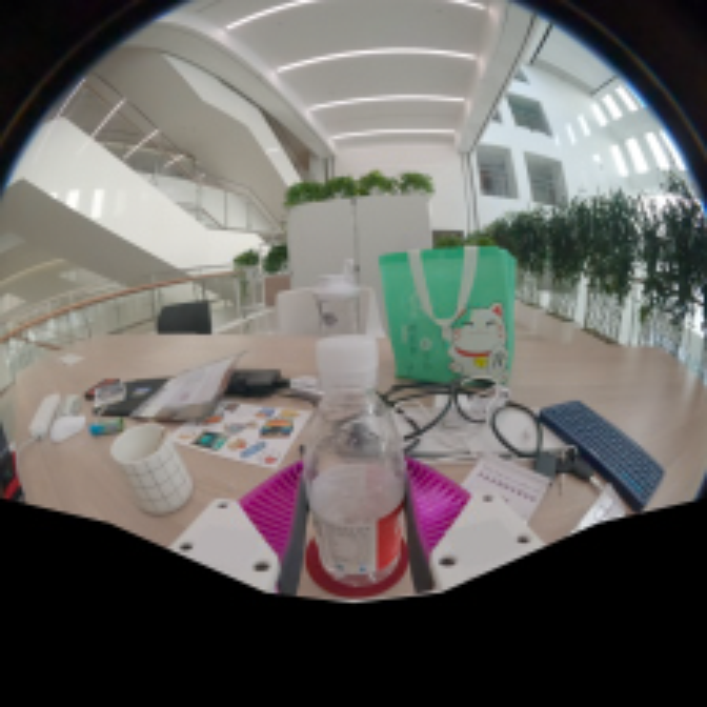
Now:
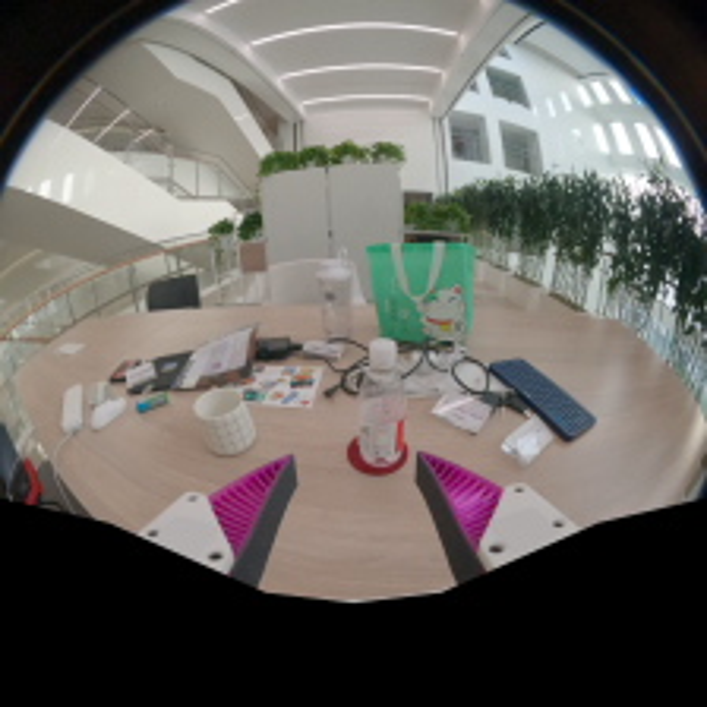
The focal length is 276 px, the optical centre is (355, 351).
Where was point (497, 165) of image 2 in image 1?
[524, 199]
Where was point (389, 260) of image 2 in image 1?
[408, 272]
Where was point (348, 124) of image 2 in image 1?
[378, 160]
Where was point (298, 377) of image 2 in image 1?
[274, 422]
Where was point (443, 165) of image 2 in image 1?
[472, 201]
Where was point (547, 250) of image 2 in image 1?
[579, 283]
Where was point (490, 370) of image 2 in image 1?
[542, 420]
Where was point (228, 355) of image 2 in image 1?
[200, 385]
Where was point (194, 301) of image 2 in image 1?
[206, 329]
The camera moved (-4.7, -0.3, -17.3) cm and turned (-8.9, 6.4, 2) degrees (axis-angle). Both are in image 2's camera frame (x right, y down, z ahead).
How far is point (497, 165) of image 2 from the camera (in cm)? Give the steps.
Match in image 1: (524, 199)
Lens distortion: too large to triangulate
Depth by eye ≈ 462.9 cm
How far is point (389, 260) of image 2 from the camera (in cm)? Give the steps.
Match in image 1: (408, 272)
Lens distortion: small
With the camera's turn undone = (408, 272) rotated by (8.9, -6.4, -2) degrees = (375, 223)
Disparity in y = 223 - 260 = -37 px
Pixels from centre = 223 - 351 = -128 px
Depth = (focal length · move down - pixels from centre · move ahead) / disparity = (276 · (-0.3) - (-128) · (-17.3)) / (-37) = (-82.8 - 2214.4) / (-37) = -2297.2 / (-37) = 62.1 cm
